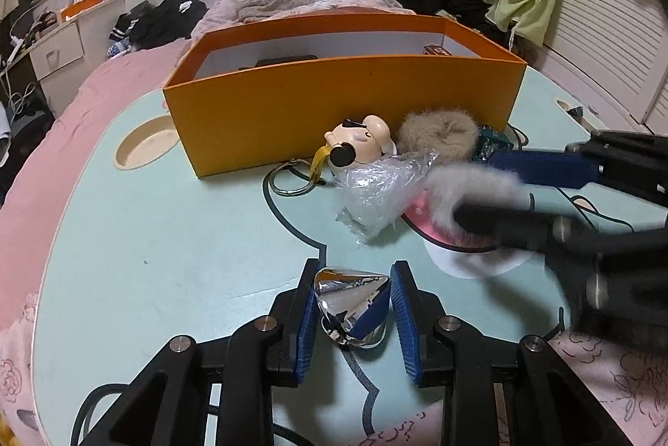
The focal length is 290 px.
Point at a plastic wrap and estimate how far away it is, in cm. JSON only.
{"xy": [375, 192], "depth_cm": 12.8}
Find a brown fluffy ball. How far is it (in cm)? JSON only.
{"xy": [445, 131], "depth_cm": 16.2}
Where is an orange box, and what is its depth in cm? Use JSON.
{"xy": [238, 114], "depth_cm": 14.5}
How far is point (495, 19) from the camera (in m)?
0.878
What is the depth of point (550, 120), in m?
0.245
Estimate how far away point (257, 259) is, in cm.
13.3
